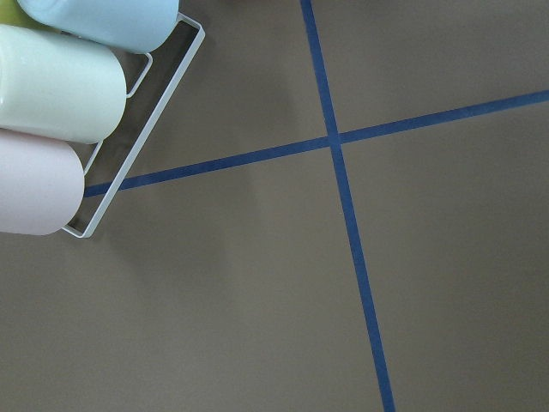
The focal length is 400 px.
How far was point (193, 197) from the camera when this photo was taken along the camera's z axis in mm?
376

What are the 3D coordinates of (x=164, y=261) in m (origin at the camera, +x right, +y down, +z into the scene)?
(-0.104, 0.050, 0.377)

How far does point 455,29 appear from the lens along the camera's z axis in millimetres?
365

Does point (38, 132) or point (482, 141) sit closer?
point (38, 132)

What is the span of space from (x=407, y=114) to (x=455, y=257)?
0.137 metres

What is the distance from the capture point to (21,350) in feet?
1.257

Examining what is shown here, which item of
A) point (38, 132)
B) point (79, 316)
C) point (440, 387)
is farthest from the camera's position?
point (79, 316)

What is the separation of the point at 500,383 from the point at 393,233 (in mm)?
162

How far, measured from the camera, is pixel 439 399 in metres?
0.356

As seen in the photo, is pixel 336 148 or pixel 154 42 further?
pixel 336 148

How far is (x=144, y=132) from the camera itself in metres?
0.377

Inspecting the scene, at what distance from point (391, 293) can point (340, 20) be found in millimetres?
256

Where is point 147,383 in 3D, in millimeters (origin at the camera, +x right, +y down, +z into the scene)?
(-119, 164, 374)

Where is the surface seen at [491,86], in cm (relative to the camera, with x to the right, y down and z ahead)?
(19.6, -11.1, 36.1)

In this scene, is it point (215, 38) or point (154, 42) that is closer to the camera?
point (154, 42)

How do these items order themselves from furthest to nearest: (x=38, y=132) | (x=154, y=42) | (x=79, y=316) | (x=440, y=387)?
(x=79, y=316)
(x=440, y=387)
(x=154, y=42)
(x=38, y=132)

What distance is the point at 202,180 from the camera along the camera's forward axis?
1.235ft

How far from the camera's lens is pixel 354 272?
1.195 ft

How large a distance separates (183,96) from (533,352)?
394 mm

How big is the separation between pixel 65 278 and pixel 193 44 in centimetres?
25.4

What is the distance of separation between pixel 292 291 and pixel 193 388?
13.0cm

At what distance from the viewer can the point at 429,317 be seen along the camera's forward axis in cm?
35.9

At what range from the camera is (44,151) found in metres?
0.267
